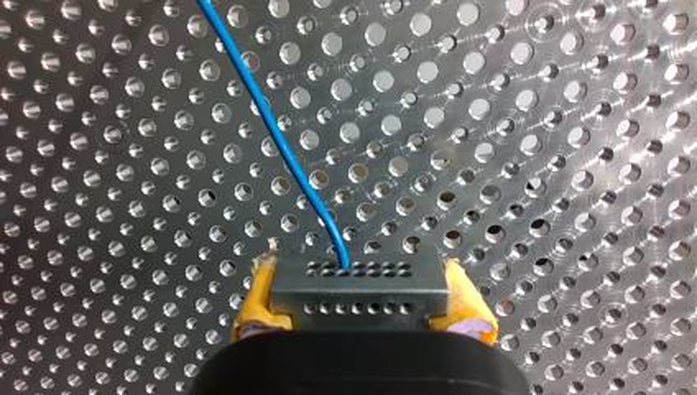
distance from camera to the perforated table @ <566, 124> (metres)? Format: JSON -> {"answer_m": 0.22}
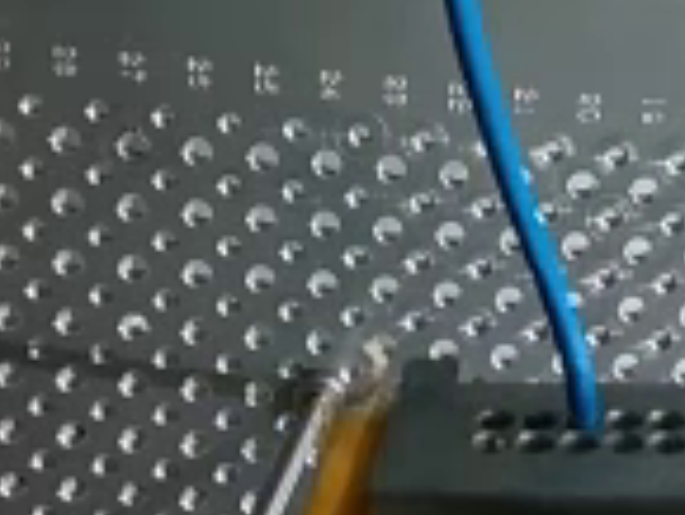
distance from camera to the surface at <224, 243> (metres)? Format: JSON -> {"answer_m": 0.47}
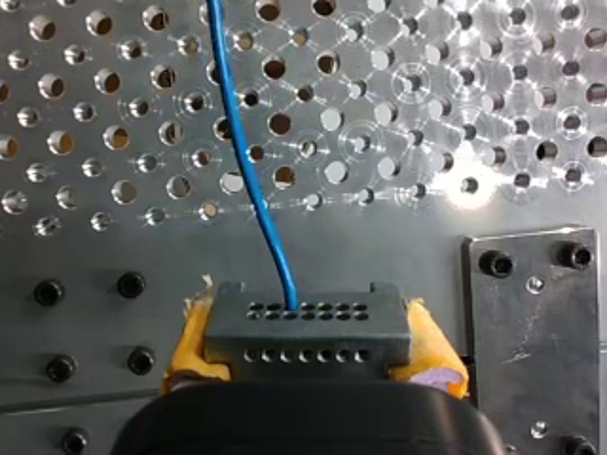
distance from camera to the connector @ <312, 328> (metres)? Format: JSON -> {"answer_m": 0.11}
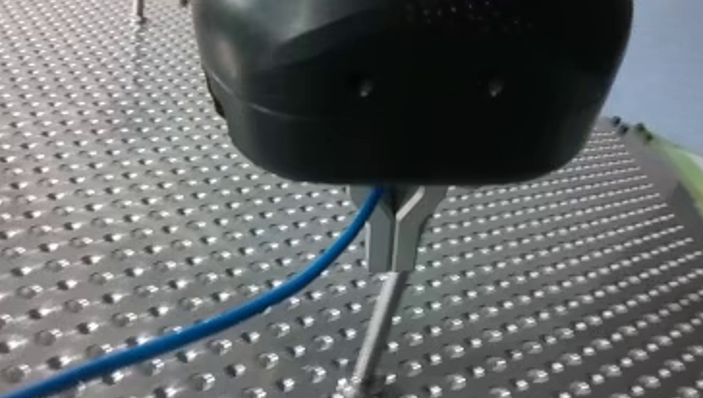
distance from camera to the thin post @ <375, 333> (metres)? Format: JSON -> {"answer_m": 0.22}
